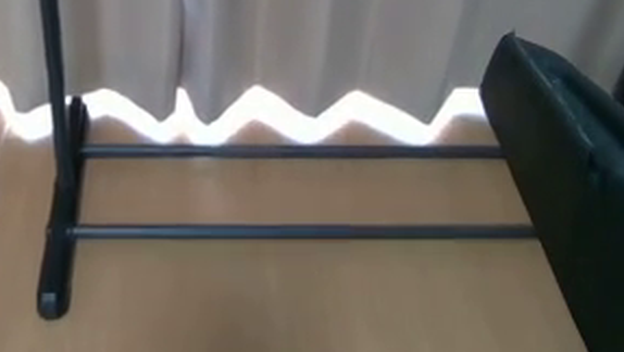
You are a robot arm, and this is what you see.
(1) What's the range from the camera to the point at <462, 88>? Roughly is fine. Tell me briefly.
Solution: 1.17 metres or so.
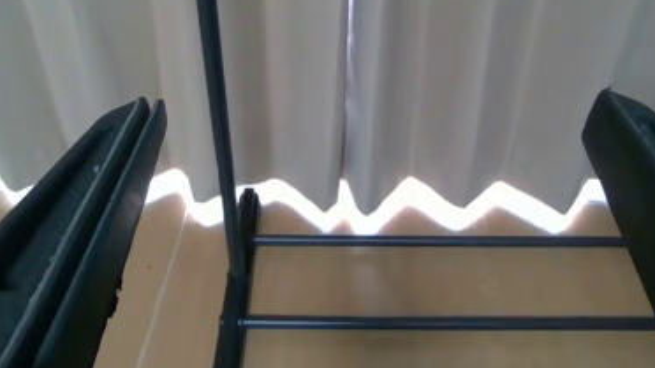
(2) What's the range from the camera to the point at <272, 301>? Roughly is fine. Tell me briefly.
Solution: 0.90 metres or so.
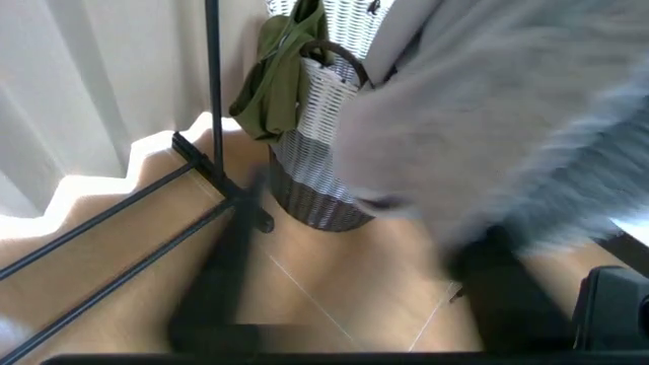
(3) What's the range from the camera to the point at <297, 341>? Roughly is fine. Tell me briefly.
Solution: 0.67 metres or so.
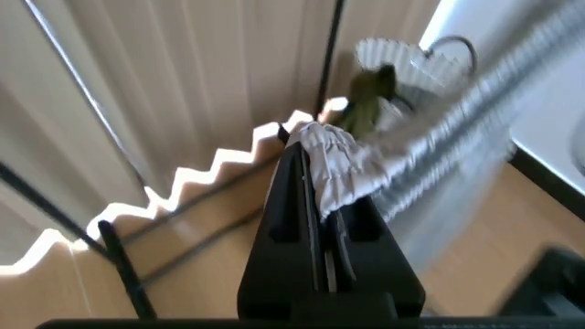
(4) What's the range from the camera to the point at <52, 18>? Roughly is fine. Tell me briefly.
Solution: 0.49 metres or so.
